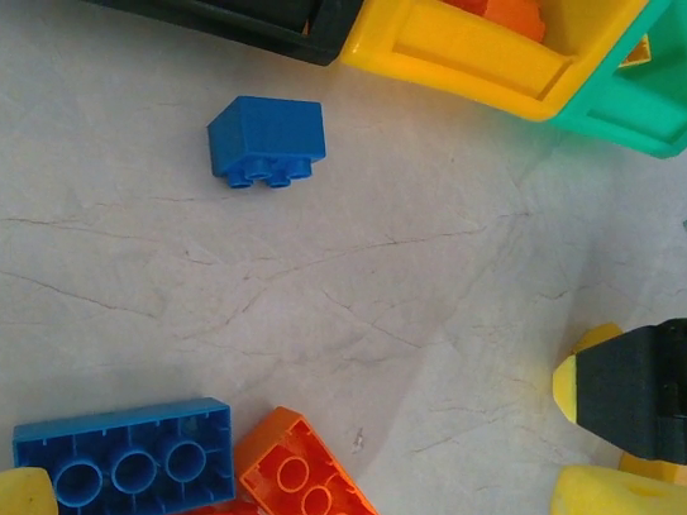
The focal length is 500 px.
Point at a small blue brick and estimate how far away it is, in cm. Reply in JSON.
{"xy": [270, 139], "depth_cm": 16.4}
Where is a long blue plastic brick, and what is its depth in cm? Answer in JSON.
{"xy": [146, 462], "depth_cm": 15.6}
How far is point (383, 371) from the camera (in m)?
0.23
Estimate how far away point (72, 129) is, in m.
0.16
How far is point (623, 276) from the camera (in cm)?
32.2
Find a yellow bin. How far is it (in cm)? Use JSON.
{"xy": [429, 43], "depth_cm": 18.4}
